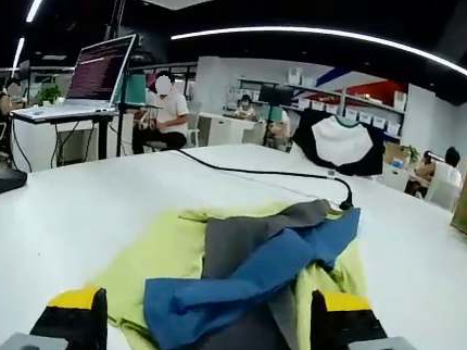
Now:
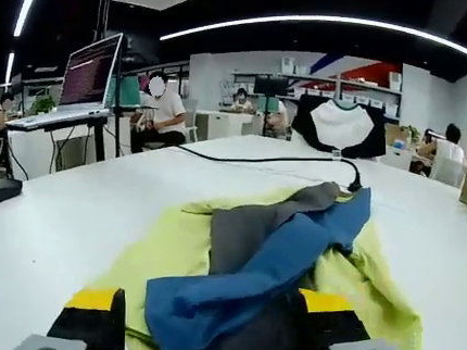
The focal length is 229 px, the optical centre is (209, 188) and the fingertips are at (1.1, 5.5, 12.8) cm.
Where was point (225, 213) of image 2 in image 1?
[219, 222]
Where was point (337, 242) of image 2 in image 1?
[320, 259]
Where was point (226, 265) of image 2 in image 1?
[216, 271]
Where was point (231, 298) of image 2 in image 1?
[220, 301]
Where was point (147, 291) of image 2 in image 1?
[145, 289]
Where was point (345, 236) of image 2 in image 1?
[329, 253]
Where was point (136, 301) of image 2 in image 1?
[134, 298]
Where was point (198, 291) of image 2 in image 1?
[191, 293]
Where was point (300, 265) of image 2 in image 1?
[283, 277]
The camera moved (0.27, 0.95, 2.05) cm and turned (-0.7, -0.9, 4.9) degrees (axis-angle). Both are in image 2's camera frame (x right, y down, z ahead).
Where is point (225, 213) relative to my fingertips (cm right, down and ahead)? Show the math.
In image 1: (219, 222)
Lens distortion: small
Corrected for the turn = (219, 222) rotated by (0.7, 0.9, -4.9) degrees = (225, 218)
Shift in y = 218 - 213 = 5 px, too small to triangulate
Depth ≈ 26.9 cm
Right of the camera = (x - centre x) × depth / focal length = (225 - 209) × 26.9 / 229 = 1.9 cm
Down from the camera = (y - centre y) × depth / focal length = (213 - 188) × 26.9 / 229 = 2.9 cm
From the fingertips = (right, down, depth) - fingertips = (1.9, 2.9, 26.9) - (1.1, 5.5, 12.8) = (0.8, -2.6, 14.1) cm
Between the fingers? no
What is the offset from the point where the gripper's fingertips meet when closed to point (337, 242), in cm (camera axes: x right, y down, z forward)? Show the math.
In image 1: (320, 259)
Lens distortion: too large to triangulate
Depth ≈ 20.0 cm
Right of the camera ≈ 12.8 cm
Down from the camera ≈ 5.5 cm
From the fingertips = (right, down, depth) - fingertips = (12.8, 5.5, 20.0) - (1.1, 5.5, 12.8) = (11.7, 0.0, 7.2) cm
Between the fingers? no
